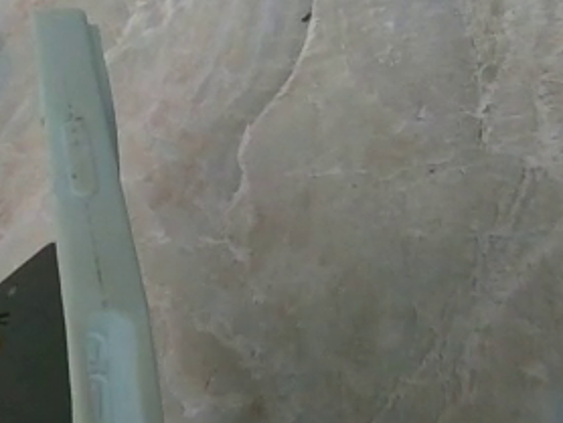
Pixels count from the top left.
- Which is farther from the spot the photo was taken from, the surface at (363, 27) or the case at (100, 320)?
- the surface at (363, 27)
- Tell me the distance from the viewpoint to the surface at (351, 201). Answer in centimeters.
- approx. 19.4 cm
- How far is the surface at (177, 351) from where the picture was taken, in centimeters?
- approx. 20.1 cm
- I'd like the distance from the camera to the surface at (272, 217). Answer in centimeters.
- approx. 20.6 cm
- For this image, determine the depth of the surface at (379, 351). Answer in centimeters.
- approx. 16.9 cm
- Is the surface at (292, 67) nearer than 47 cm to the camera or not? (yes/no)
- yes
